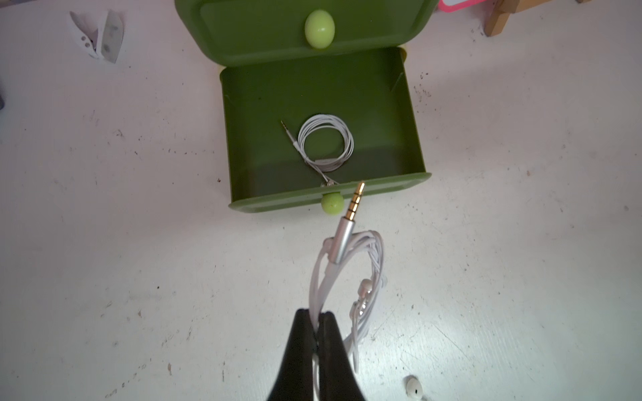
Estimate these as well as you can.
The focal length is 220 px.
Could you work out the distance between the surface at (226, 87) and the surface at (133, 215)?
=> 17.6 centimetres
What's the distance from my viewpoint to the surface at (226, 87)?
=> 23.5 centimetres
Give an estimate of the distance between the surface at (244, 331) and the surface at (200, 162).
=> 18.9 centimetres
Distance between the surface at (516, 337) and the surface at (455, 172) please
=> 18.6 centimetres
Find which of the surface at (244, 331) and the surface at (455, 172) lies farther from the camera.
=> the surface at (455, 172)
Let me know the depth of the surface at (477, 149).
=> 28.8 centimetres
